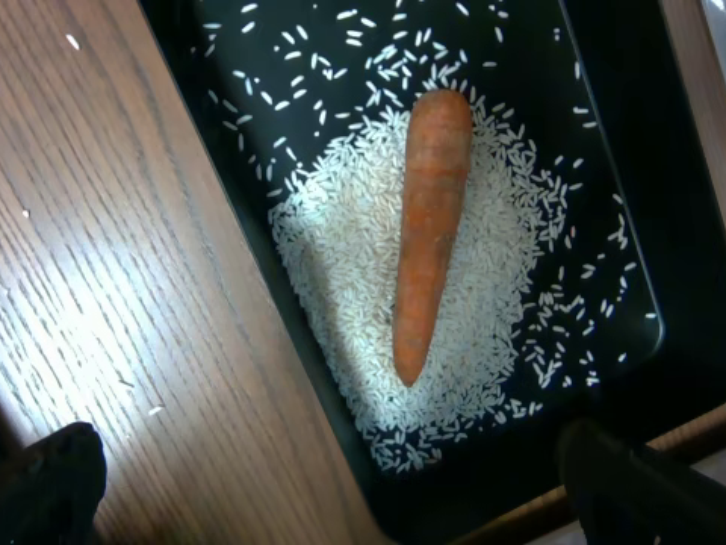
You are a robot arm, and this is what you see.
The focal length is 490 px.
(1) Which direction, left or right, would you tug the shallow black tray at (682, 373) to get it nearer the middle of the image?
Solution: left
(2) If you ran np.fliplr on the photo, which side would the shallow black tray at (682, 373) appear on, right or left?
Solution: left
